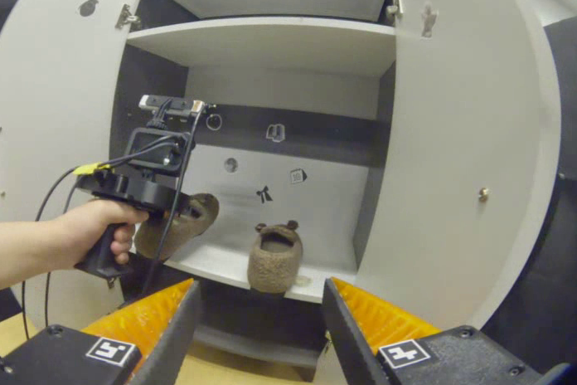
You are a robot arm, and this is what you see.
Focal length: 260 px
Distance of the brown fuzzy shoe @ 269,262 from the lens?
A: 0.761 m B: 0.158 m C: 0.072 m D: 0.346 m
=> D
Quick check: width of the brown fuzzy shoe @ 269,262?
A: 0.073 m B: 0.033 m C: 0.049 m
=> A
